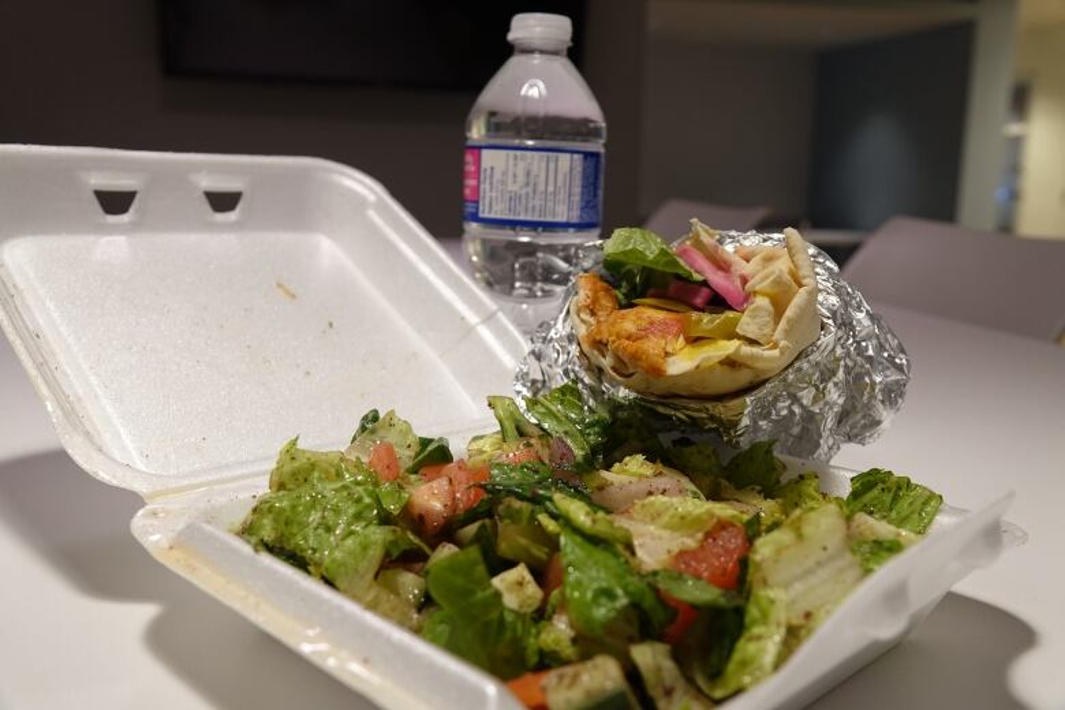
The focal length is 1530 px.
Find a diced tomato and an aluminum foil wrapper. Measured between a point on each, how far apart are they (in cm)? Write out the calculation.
Diced tomato: pixel (716, 556), depth: about 37.2 cm
Aluminum foil wrapper: pixel (777, 404), depth: about 47.3 cm
Gap in the image plane: about 4.6 cm
Depth gap = 47.3 - 37.2 = 10.1 cm
Distance = sqrt(gap in the image plane^2 + depth gap^2) = sqrt(4.6^2 + 10.1^2) = 11.1 cm
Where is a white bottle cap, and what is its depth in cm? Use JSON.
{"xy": [541, 30], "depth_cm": 70.1}
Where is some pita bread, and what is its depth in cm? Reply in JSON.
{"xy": [706, 357], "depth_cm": 42.8}
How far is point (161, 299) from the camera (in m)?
0.558
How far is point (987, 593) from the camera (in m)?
0.426
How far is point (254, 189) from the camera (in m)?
0.633
